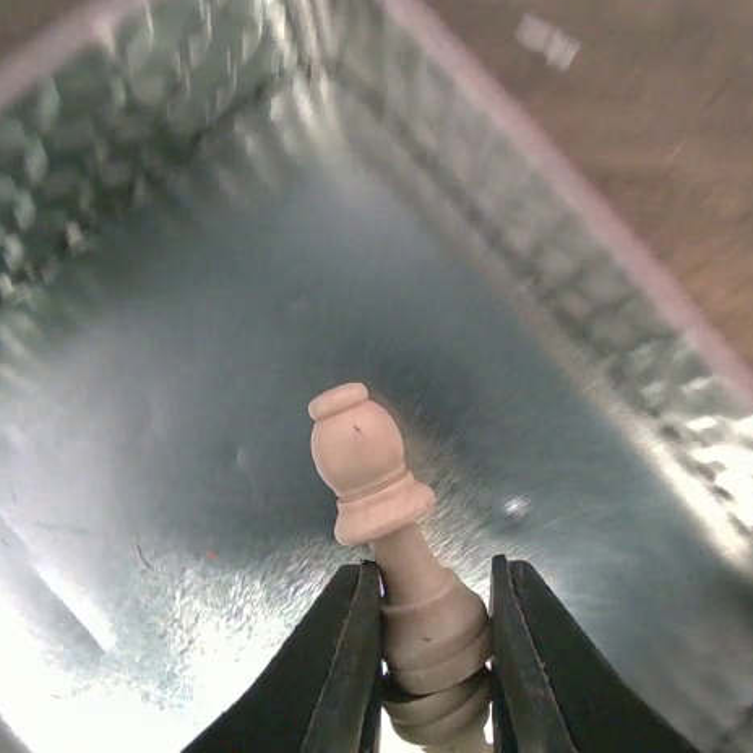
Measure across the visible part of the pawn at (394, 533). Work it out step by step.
Real size ≈ 4.5 cm
Endpoints: (336, 389), (455, 684)
Size in the image = √((455 − 336)² + (684 − 389)²) = 318 px
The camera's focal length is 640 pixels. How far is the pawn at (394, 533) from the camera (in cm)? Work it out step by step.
Distance from the camera = focal length × real size ÷ size in the image = 640 × 4.5 ÷ 318 = 9.1 cm
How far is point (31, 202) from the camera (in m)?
0.112
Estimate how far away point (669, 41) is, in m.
0.151
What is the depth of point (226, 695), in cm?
13.1
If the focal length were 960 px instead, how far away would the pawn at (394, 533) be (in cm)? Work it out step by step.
Distance from the camera = focal length × real size ÷ size in the image = 960 × 4.5 ÷ 318 = 13.6 cm
